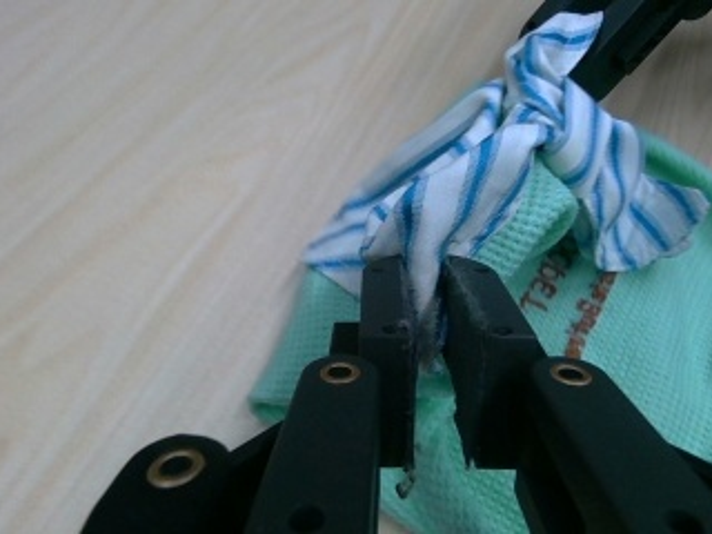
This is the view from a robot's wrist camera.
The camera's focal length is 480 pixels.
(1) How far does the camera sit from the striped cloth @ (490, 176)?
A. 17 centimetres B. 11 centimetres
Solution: B. 11 centimetres
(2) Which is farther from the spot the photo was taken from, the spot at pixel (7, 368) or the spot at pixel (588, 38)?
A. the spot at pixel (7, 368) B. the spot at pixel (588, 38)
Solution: A. the spot at pixel (7, 368)
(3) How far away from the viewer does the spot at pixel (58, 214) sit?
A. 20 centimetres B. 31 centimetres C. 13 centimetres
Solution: A. 20 centimetres
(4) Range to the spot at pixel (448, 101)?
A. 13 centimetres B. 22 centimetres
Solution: B. 22 centimetres
